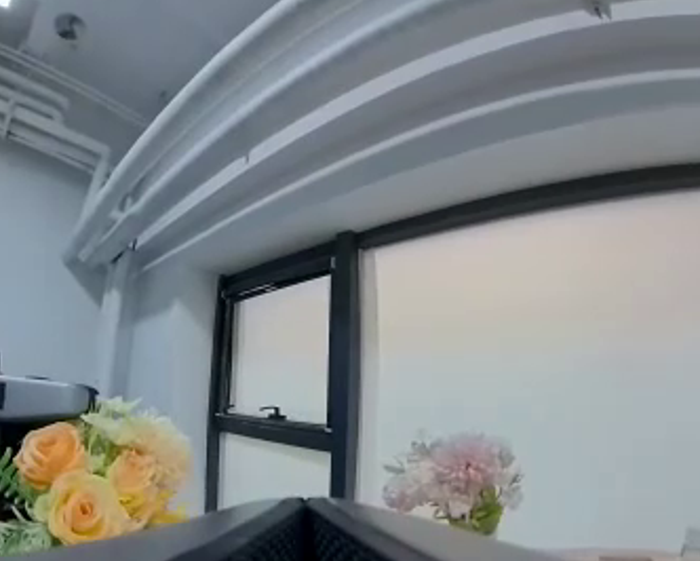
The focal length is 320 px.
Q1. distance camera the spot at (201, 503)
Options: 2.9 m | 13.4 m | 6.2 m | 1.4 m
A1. 1.4 m

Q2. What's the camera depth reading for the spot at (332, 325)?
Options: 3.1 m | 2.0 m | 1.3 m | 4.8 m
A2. 1.3 m

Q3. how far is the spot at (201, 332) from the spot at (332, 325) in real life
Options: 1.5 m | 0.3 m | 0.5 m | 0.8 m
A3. 0.8 m

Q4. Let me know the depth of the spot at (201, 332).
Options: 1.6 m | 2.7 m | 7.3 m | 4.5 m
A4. 1.6 m

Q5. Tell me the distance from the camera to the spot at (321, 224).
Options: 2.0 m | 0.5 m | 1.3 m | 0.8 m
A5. 1.3 m

